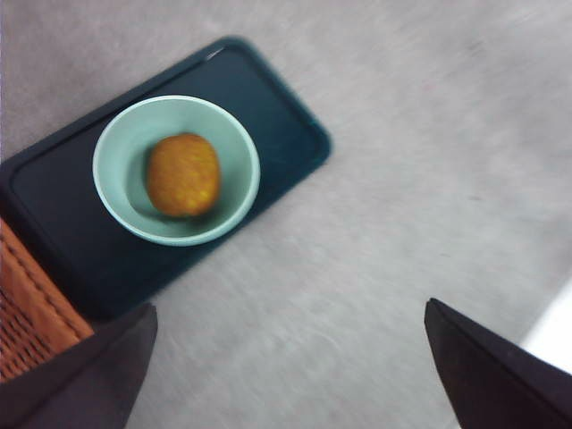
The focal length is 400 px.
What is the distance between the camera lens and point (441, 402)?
363mm

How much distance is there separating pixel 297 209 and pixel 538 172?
28.4cm

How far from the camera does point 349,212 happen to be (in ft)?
1.30

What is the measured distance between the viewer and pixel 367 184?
410mm

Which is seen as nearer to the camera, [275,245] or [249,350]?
[249,350]

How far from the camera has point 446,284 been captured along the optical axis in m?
0.40

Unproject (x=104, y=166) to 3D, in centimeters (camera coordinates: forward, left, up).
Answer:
(31.6, 14.6, 3.7)

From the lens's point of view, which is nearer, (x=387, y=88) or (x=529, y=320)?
(x=529, y=320)

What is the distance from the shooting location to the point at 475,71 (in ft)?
1.58

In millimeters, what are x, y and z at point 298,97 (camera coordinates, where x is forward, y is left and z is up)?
(422, -5, 122)

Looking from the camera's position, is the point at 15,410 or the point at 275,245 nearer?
the point at 15,410

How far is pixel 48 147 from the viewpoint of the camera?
352 mm

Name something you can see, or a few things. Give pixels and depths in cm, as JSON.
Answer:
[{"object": "mint-teal bowl", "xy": [237, 147], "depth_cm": 34.4}, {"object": "orange-brown fruit", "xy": [183, 174], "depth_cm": 32.5}, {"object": "dark rectangular plate", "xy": [278, 125], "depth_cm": 40.7}]

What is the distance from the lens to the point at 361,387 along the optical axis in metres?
0.35

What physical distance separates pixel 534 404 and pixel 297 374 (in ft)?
0.95

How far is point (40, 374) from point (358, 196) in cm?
34.6

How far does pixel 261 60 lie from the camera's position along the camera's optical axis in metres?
0.42

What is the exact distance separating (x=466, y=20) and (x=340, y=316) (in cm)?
39.9
